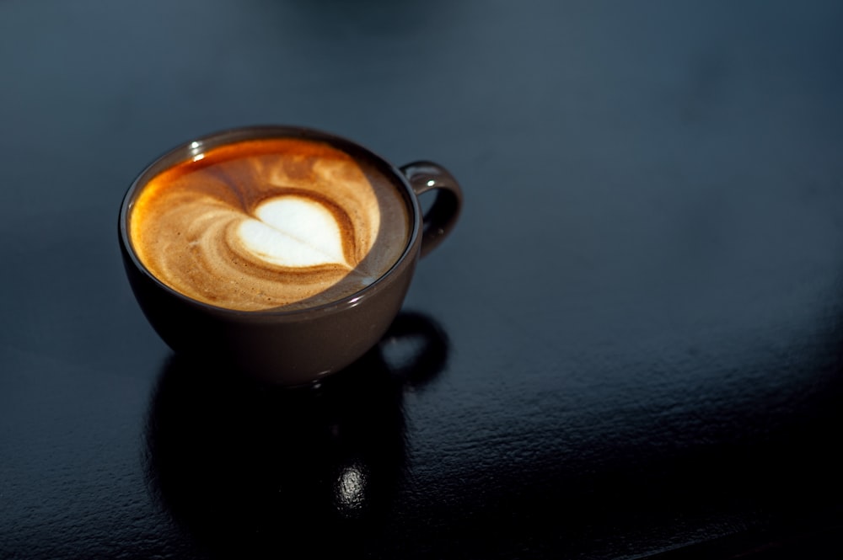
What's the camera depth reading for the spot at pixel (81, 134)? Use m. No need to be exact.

0.61 m

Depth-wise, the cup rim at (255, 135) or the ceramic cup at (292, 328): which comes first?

the ceramic cup

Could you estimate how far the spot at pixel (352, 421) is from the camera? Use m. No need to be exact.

0.50 m

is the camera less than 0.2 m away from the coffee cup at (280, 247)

nope

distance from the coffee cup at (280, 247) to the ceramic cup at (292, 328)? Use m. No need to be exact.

0.05 m

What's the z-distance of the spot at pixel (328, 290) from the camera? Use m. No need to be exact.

0.48 m

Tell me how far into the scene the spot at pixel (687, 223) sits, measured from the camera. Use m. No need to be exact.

0.60 m

